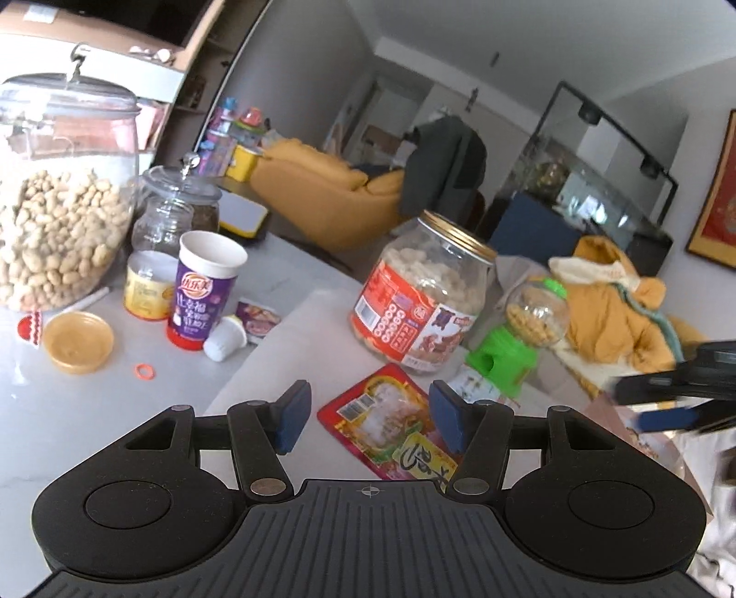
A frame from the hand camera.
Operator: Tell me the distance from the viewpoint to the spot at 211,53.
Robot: 5.5 feet, roughly.
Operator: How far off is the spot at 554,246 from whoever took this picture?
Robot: 4.7 feet from the camera.
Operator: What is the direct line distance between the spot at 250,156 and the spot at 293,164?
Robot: Just about 5.2 feet.
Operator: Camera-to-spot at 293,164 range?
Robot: The depth is 4.5 feet.
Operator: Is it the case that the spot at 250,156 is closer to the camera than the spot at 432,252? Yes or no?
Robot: No
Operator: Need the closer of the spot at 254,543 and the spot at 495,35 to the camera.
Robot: The spot at 254,543.
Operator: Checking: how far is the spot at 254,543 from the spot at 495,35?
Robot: Best guess: 14.1 feet.
